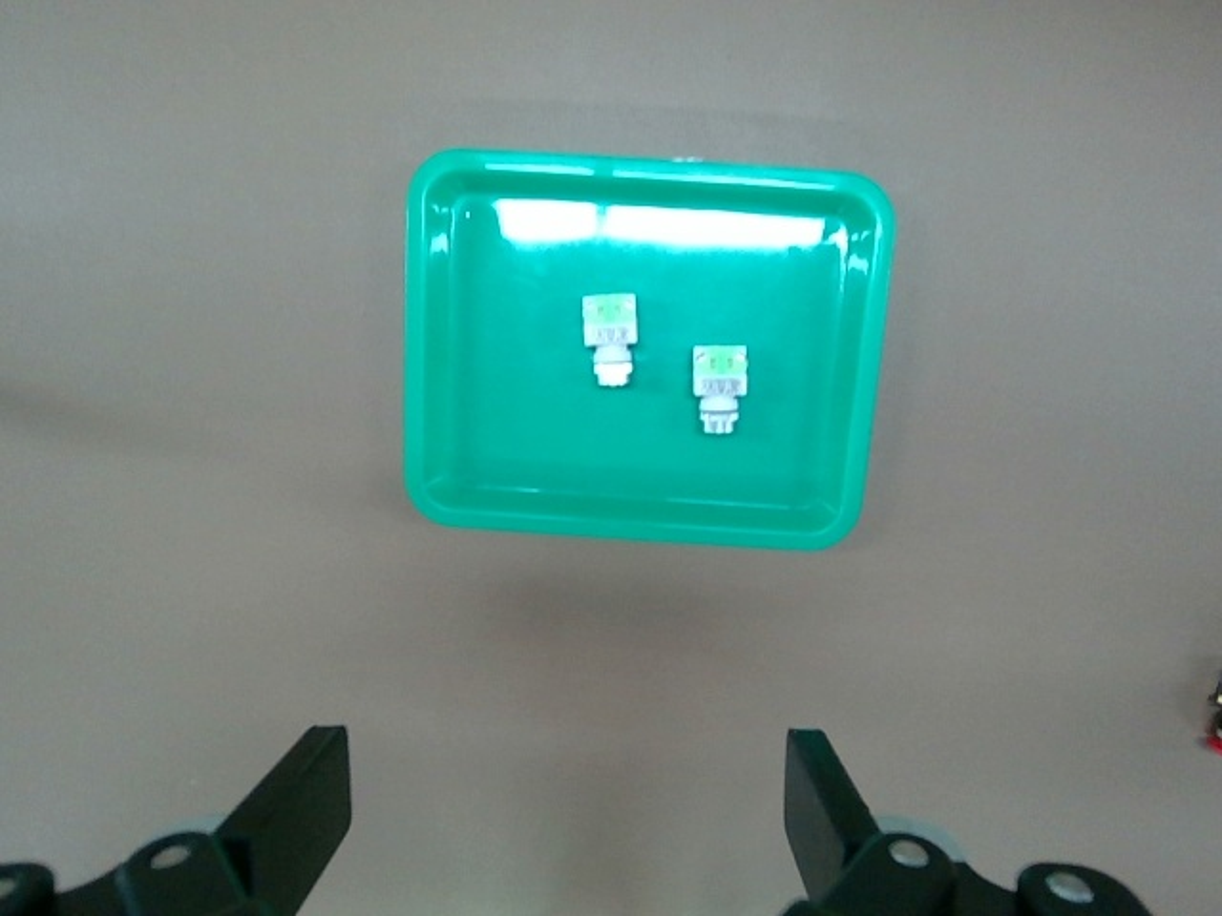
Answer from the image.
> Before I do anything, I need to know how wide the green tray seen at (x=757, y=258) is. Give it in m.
0.331 metres.
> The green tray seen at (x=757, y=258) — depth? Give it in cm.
52.8 centimetres.
